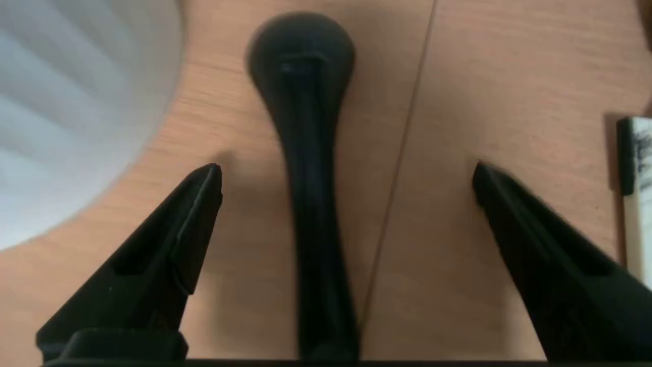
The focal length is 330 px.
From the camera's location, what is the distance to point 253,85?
0.154 m

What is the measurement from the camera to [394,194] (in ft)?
0.458

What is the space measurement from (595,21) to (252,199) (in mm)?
167

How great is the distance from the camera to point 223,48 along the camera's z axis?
6.21 inches

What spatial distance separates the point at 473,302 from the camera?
130 mm

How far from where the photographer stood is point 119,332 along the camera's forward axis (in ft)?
0.209

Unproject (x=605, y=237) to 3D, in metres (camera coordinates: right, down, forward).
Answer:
(0.110, 0.021, 0.129)

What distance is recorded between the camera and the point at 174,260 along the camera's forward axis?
8.7 cm

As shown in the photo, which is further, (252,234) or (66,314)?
(252,234)

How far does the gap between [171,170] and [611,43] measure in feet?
0.653

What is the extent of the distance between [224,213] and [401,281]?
0.261 feet

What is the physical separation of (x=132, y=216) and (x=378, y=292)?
0.368ft

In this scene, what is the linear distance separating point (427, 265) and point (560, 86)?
0.311 feet

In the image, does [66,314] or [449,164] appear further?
[449,164]

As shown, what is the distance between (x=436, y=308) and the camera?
13.0cm

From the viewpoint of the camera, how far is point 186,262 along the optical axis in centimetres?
9.5

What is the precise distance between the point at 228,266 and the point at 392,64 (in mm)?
114

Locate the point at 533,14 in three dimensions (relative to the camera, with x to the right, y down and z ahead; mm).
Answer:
(92, -74, 146)

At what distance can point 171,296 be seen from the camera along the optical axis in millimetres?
87

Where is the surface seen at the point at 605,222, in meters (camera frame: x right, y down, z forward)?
(0.111, 0.016, 0.130)

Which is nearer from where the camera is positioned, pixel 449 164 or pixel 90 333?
pixel 90 333
